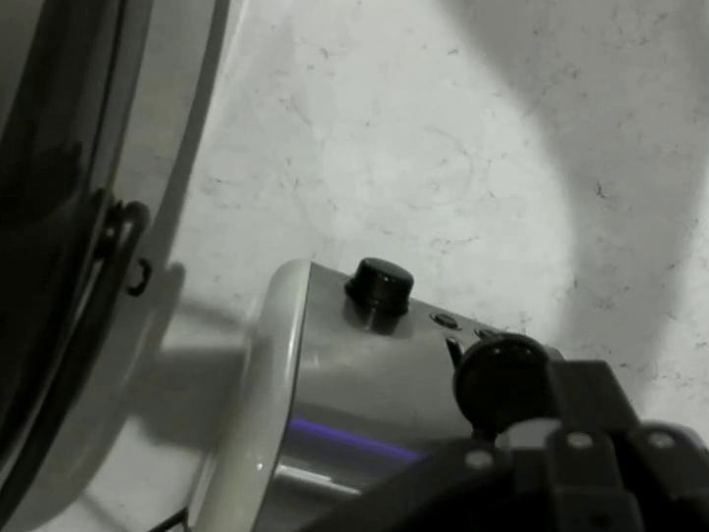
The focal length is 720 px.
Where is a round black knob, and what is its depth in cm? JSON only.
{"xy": [381, 284], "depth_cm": 30.1}
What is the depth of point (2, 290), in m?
0.169
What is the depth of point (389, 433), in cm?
21.2
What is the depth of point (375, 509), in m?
0.106
